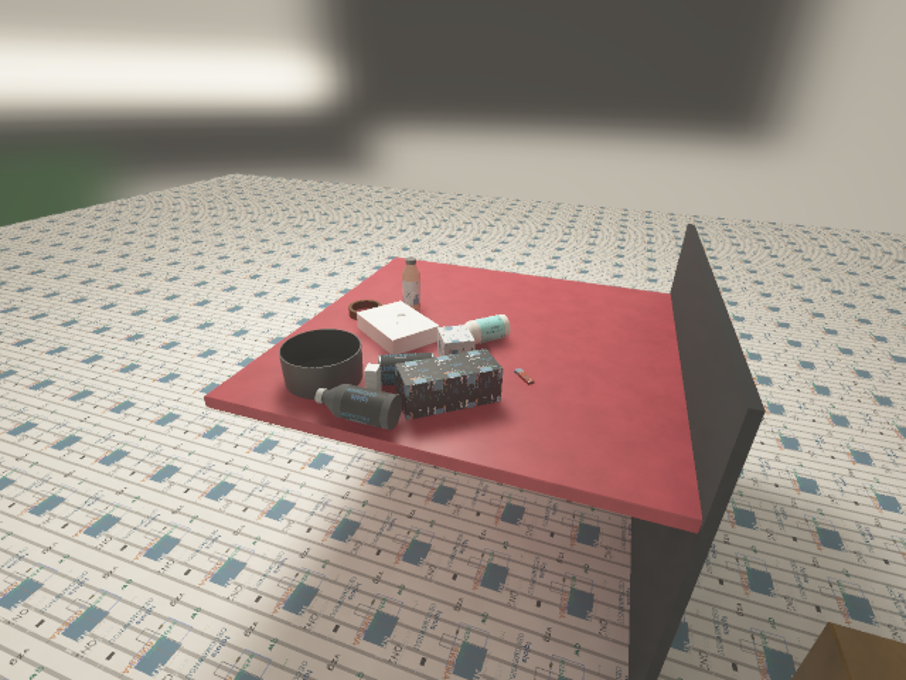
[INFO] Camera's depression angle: 29°
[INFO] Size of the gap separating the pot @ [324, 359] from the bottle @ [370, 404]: 2 cm
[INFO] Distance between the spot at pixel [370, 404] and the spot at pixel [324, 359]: 30 cm
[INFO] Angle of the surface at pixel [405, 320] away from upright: 89°
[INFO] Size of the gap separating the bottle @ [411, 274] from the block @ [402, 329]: 4 cm
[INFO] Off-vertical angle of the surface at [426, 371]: 90°
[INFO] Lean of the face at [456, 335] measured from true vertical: 89°
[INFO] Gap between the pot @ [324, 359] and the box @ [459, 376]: 9 cm
